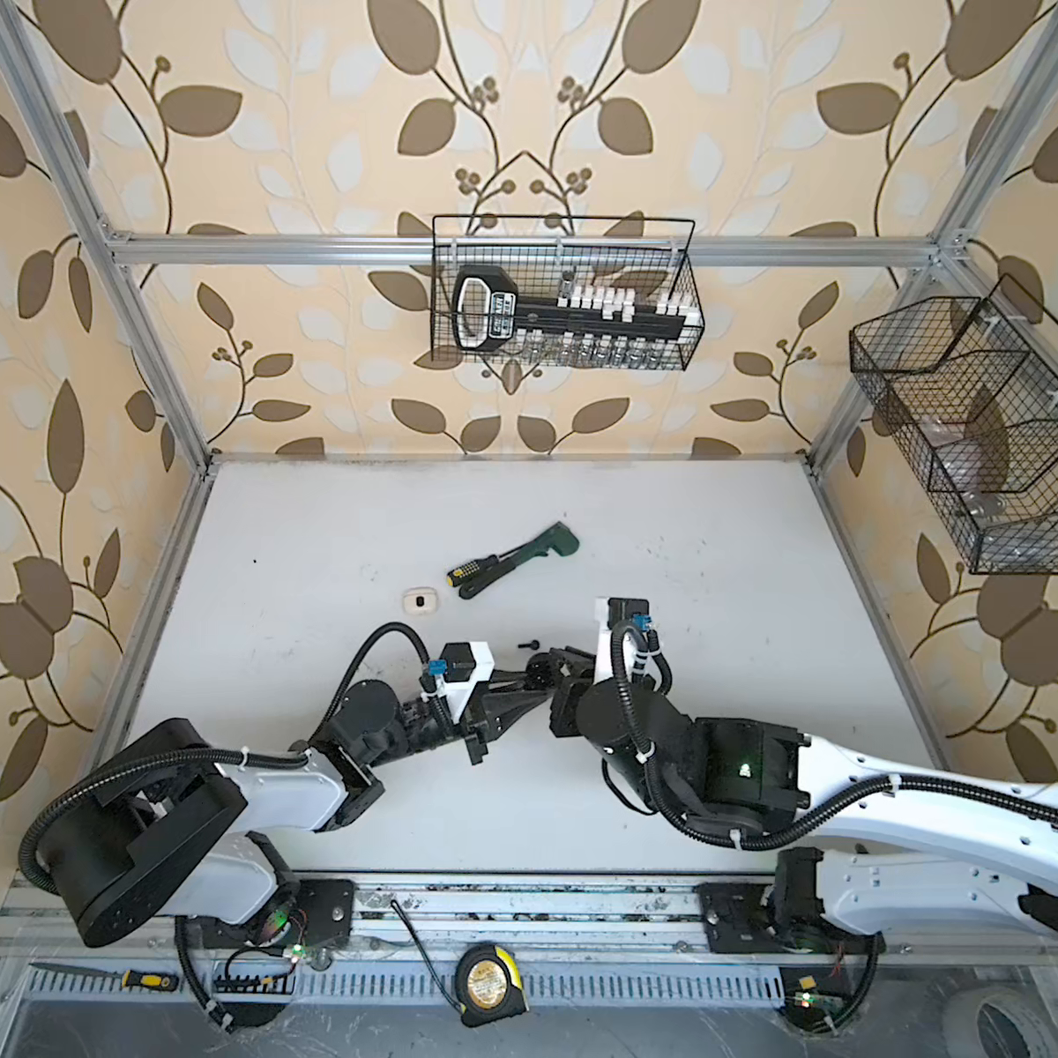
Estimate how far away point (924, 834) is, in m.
0.445
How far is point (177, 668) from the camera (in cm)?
97.0
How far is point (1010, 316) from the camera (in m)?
0.804
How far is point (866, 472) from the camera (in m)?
1.150
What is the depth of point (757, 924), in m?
0.742
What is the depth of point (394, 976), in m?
0.717
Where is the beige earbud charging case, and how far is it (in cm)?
(415, 601), 100.3 cm
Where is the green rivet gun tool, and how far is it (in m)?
(472, 577), 1.038 m
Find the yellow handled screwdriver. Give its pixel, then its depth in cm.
(130, 978), 70.5 cm
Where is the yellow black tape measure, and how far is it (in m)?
(488, 987), 0.682 m
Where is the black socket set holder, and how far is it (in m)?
(489, 311), 0.849 m
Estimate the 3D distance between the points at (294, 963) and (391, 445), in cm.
82.7
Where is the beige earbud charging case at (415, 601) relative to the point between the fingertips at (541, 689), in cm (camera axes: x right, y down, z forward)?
-16.4, -6.5, 27.6
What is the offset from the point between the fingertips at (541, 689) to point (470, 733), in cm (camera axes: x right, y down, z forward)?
-8.0, 3.3, -5.4
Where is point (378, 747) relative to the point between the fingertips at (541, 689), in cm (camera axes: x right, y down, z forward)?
-17.2, 3.9, -7.6
